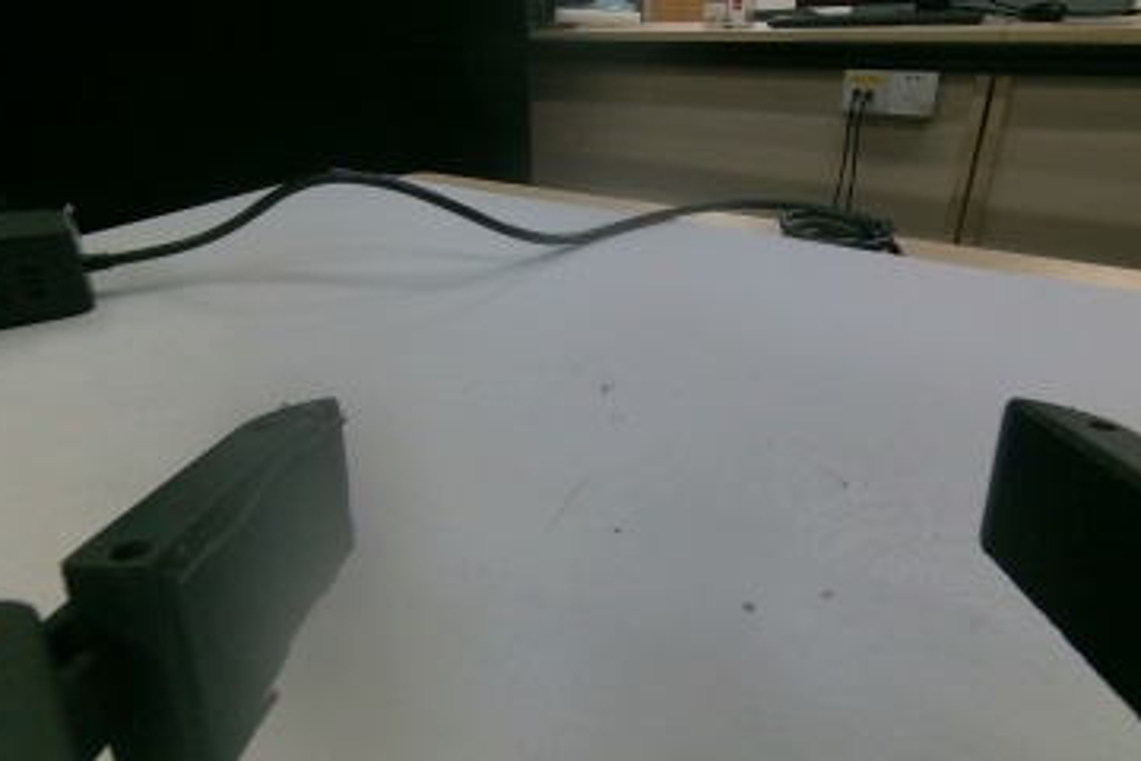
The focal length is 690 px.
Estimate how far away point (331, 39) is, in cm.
107.8
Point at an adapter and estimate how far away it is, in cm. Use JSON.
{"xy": [11, 271], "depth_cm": 34.6}
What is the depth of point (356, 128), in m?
1.147
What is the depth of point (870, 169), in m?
1.423
